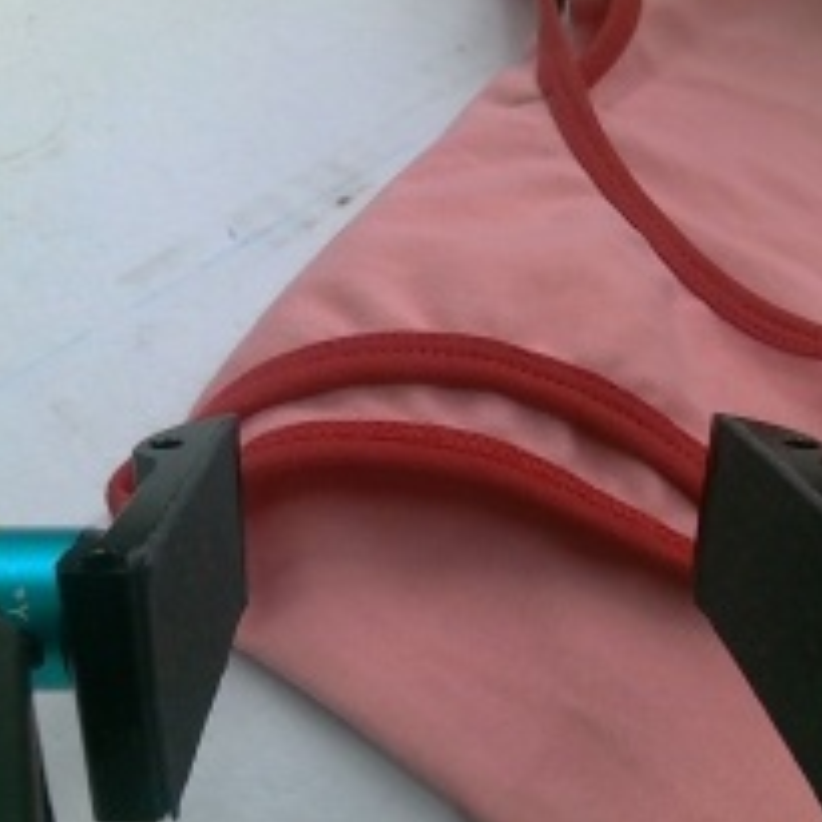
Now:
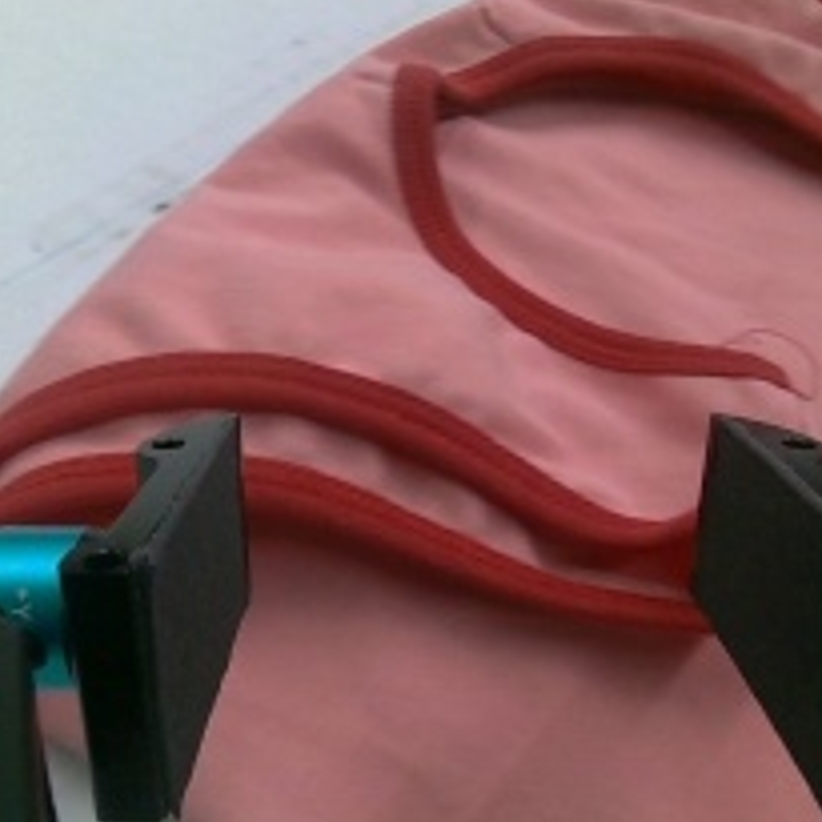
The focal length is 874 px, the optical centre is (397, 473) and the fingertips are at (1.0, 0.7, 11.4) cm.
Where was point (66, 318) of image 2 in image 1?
[282, 298]
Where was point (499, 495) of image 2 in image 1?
[676, 475]
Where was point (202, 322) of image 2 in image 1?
[409, 305]
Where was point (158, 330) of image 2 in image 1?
[371, 311]
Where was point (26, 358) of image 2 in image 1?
[248, 333]
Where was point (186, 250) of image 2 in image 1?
[384, 239]
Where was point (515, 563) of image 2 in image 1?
[687, 541]
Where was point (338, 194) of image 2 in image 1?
[526, 189]
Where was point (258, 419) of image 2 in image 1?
[462, 395]
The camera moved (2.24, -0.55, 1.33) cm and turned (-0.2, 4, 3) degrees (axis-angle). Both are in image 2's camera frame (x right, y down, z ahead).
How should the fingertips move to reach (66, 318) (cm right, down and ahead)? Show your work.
Match in image 1: (282, 298)
Lens distortion: small
With the camera's turn undone = (282, 298) rotated by (0.2, -4, -3) degrees = (210, 301)
Disparity in x = 210 - 66 = 144 px
Pixels from centre = 210 - 397 = -187 px
Depth = (focal length * move right - pixels from centre * move ahead) / disparity = (874 * 2.24 - (-187) * 1.33) / 144 = (1957.76 - (-248.71)) / 144 = 2206.47 / 144 = 15.3 cm
Right of the camera = (x - centre x) * depth / focal length = (66 - 397) * 15.3 / 874 = -5.8 cm
Down from the camera = (y - centre y) * depth / focal length = (318 - 473) * 15.3 / 874 = -2.7 cm
Offset = (right, down, depth) - fingertips = (-5.8, -2.7, 15.3) - (1.0, 0.7, 11.4) = (-6.8, -3.4, 3.9) cm
Between the fingers? no
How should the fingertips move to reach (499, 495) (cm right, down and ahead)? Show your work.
Match in image 1: (676, 475)
Lens distortion: small
With the camera's turn undone = (676, 475) rotated by (0.2, -4, -3) degrees = (610, 459)
Disparity in x = 610 - 499 = 111 px
Pixels from centre = 610 - 397 = 213 px
Depth = (focal length * move right - pixels from centre * move ahead) / disparity = (874 * 2.24 - 213 * 1.33) / 111 = (1957.76 - 283.29) / 111 = 1674.47 / 111 = 15.1 cm
Right of the camera = (x - centre x) * depth / focal length = (499 - 397) * 15.1 / 874 = 1.8 cm
Down from the camera = (y - centre y) * depth / focal length = (495 - 473) * 15.1 / 874 = 0.4 cm
Offset = (right, down, depth) - fingertips = (1.8, 0.4, 15.1) - (1.0, 0.7, 11.4) = (0.8, -0.3, 3.7) cm
Between the fingers? no
